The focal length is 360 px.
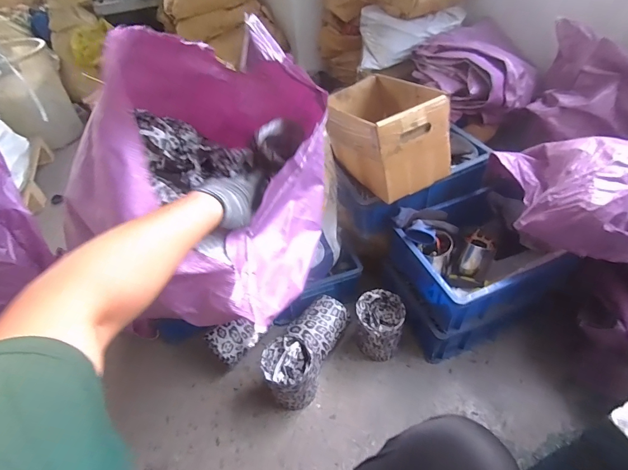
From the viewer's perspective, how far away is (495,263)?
0.980 meters

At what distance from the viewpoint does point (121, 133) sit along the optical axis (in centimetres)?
46.6

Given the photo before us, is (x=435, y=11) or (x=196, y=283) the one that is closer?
(x=196, y=283)

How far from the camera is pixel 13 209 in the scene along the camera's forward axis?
1.039 meters

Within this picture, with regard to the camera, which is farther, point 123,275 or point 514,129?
point 514,129

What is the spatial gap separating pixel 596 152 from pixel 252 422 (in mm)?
973

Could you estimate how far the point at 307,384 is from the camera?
2.771 feet

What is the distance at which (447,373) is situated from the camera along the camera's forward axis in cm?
93.9

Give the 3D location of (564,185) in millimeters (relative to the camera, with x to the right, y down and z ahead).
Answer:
(503, -99, 723)

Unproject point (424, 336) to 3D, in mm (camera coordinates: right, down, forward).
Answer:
(298, 273, 965)

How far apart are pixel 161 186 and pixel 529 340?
37.59 inches

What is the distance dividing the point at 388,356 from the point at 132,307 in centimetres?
74.2

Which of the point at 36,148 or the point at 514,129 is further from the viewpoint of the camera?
the point at 36,148

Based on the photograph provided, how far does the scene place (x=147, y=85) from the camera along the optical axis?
2.067 ft

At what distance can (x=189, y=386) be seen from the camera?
95.0 cm

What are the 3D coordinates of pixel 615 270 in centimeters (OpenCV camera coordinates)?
(67.2, 7.9, 80.3)

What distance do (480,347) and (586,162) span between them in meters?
0.526

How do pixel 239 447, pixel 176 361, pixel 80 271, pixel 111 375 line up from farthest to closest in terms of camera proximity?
pixel 176 361, pixel 111 375, pixel 239 447, pixel 80 271

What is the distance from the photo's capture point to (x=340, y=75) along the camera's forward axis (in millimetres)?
1738

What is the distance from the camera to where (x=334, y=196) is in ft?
3.172

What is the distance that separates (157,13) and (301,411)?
7.771 ft

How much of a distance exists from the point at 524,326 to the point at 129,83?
1059 mm

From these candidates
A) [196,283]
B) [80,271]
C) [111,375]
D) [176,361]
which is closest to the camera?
[80,271]
